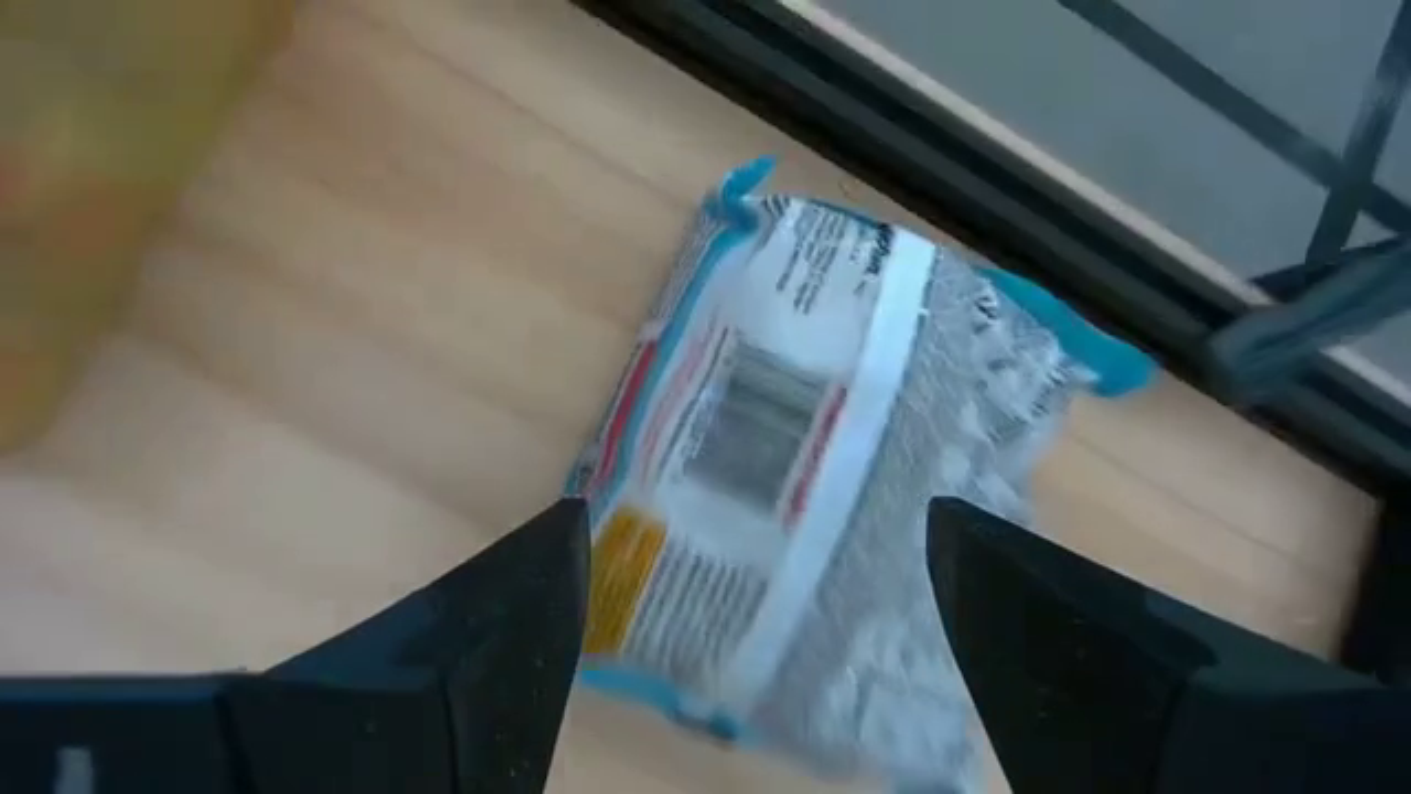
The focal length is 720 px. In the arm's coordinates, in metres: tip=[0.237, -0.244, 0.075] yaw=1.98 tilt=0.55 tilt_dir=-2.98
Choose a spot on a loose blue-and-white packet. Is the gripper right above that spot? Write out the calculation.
Loose blue-and-white packet: pixel (816, 462)
Where the gripper would land: (719, 525)
Offset right in the picture ≈ 0.020 m
Offset up in the picture ≈ 0.014 m
Picture right, in the arm's axes = (cos(yaw), sin(yaw)) = (cos(1.98), sin(1.98)) = (-0.398, 0.917)
Picture up, in the arm's axes = (-sin(yaw), cos(yaw)) = (-0.917, -0.398)
Move = offset right · picture right + offset up · picture up = 0.020 · (-0.398, 0.917) + 0.014 · (-0.917, -0.398) = (-0.021, 0.013) m
Goal = tip + move = (0.237, -0.244) + (-0.021, 0.013) = (0.216, -0.231) m
Distance to move = √((-0.021)² + 0.013²) = 0.025 m
Lined up (within 0.02 m)? 0.025 ≥ 0.02, so no
